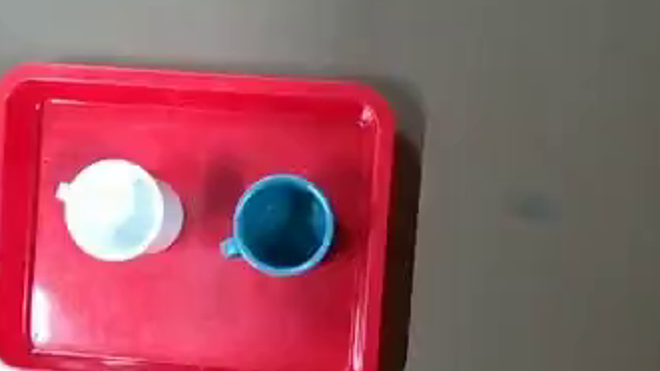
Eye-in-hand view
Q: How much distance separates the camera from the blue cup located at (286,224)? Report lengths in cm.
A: The depth is 64.9 cm.
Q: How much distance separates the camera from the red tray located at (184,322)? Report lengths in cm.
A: The depth is 66.0 cm.
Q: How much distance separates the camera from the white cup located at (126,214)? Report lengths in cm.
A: The depth is 58.7 cm.
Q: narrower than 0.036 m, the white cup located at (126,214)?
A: No.
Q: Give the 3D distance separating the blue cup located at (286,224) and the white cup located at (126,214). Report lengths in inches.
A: About 5.1 in, straight-line.
